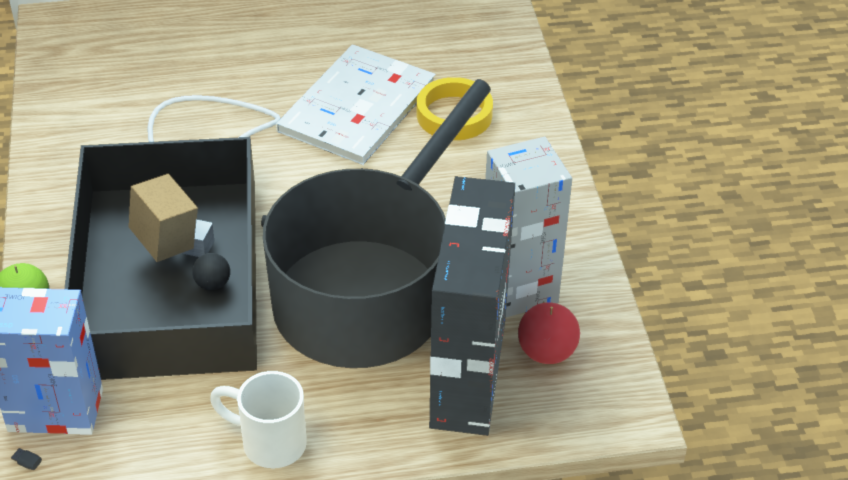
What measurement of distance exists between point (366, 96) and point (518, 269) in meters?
0.410

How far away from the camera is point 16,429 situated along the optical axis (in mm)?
1533

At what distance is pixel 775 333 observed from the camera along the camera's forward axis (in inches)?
104.32

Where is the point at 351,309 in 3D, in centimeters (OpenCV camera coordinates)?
(-7.5, 7.2, 153.2)

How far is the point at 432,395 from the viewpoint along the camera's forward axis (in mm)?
1506

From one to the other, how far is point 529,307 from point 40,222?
1.943ft

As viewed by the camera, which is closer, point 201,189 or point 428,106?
point 201,189

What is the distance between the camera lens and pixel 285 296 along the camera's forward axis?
1.566 m

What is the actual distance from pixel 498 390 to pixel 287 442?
0.796 feet

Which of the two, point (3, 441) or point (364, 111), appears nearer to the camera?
point (3, 441)

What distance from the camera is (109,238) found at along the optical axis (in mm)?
1735

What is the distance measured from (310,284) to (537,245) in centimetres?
27.3

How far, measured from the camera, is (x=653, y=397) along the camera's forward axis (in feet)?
5.180

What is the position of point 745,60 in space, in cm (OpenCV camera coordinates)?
(70.0, -39.1, 320.7)

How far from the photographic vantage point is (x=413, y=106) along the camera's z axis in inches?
75.36

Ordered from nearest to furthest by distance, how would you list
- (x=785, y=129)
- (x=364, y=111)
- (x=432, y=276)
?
(x=432, y=276), (x=364, y=111), (x=785, y=129)

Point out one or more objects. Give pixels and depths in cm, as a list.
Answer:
- book [355, 104]: 189.5 cm

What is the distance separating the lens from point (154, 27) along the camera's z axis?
2.029 meters
